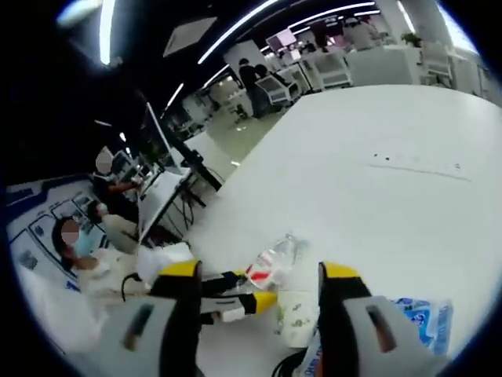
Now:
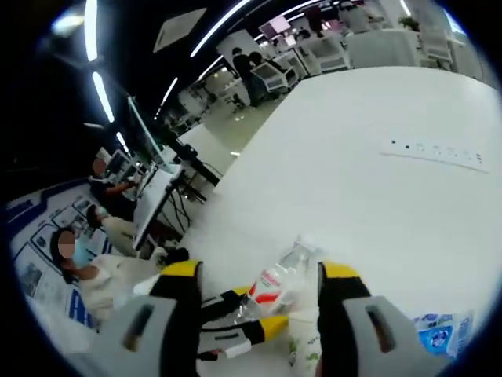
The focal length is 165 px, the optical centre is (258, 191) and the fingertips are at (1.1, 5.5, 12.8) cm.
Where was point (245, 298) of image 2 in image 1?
[242, 278]
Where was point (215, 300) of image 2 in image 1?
[216, 276]
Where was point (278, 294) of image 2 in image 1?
[270, 272]
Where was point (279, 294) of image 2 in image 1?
[270, 272]
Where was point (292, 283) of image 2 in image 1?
[282, 264]
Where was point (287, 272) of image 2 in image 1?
[278, 255]
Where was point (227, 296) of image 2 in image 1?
[226, 275]
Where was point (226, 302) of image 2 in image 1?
[225, 280]
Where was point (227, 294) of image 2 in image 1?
[226, 274]
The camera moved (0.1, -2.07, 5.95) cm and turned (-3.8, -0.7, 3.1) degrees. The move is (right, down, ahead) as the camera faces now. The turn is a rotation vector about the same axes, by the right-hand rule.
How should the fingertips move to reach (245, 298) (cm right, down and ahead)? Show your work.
Match in image 1: (242, 278)
Lens distortion: too large to triangulate
Depth by eye ~ 19.3 cm
Right of the camera ~ -1.7 cm
Down from the camera ~ 15.0 cm
Offset = (right, down, depth) - fingertips = (-1.7, 15.0, 19.3) - (1.1, 5.5, 12.8) = (-2.8, 9.5, 6.5) cm
Between the fingers? no
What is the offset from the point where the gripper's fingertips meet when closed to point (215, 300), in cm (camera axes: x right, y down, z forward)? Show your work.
Match in image 1: (216, 276)
Lens distortion: too large to triangulate
Depth by eye ~ 19.1 cm
Right of the camera ~ -6.1 cm
Down from the camera ~ 15.6 cm
Offset = (right, down, depth) - fingertips = (-6.1, 15.6, 19.1) - (1.1, 5.5, 12.8) = (-7.2, 10.1, 6.3) cm
Between the fingers? no
